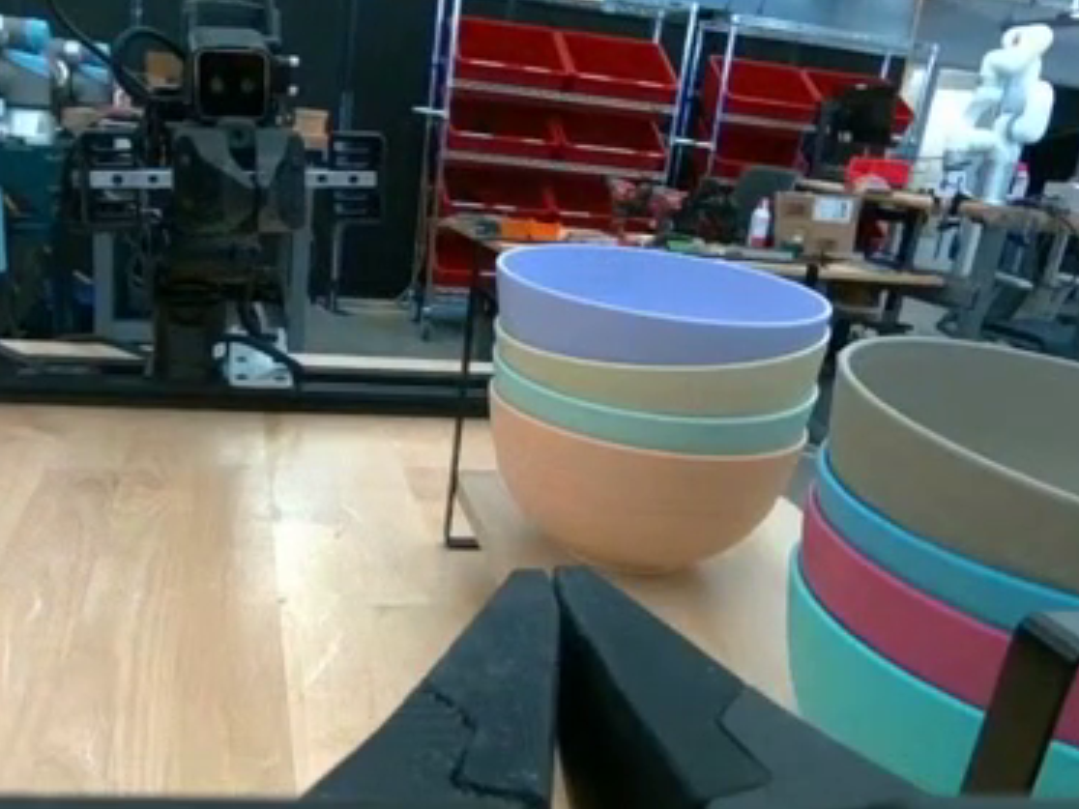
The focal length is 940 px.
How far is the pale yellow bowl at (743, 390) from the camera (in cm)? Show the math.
Real span ≈ 12.4 cm
Edges: (513, 369), (815, 377)
Span in the image = √((815 − 513)² + (377 − 369)²) = 302 px
Depth = focal length × real span / span in the image = 940 × 12.4 / 302 = 38.6 cm
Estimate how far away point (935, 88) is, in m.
4.988
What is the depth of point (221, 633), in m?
0.444
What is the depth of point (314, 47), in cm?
448.6
